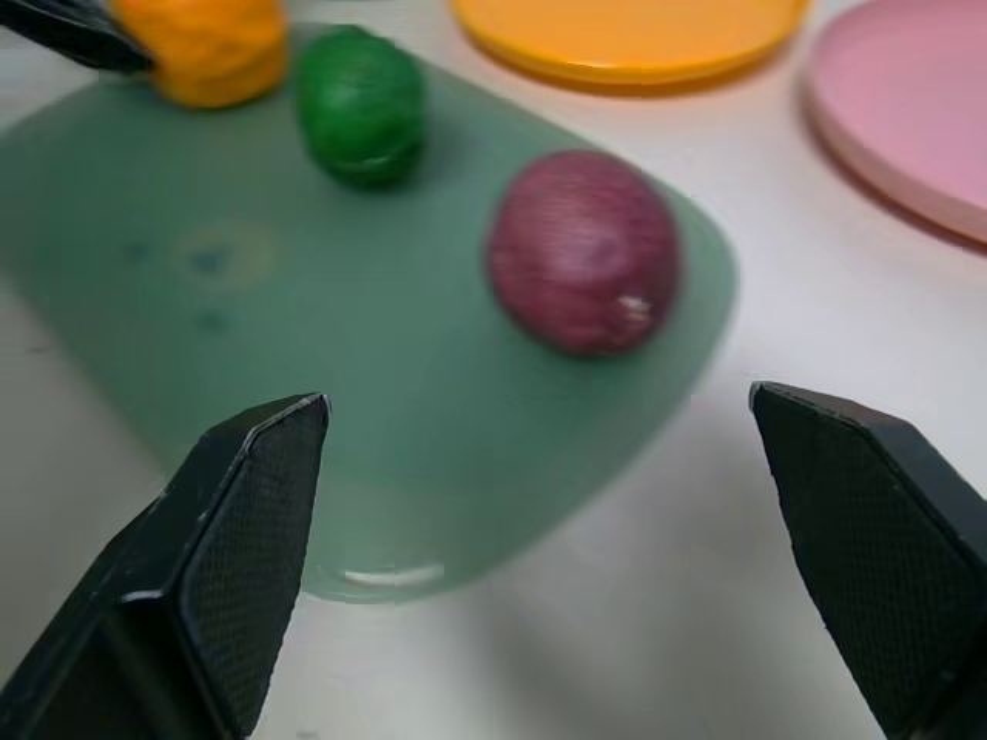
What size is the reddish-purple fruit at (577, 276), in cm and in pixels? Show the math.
Real size ~ 5.7 cm
Edge pixels: (553, 343), (620, 161)
Apparent size = sqrt((620 - 553)**2 + (343 - 161)**2) = 194 px
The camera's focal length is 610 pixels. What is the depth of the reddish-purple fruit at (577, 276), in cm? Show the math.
Depth = focal length * real size / apparent size = 610 * 5.7 / 194 = 17.9 cm
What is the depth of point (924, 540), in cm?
6.2
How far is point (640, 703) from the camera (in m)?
0.140
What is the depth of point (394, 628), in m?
0.154
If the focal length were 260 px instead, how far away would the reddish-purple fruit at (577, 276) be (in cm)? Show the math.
Depth = focal length * real size / apparent size = 260 * 5.7 / 194 = 7.6 cm
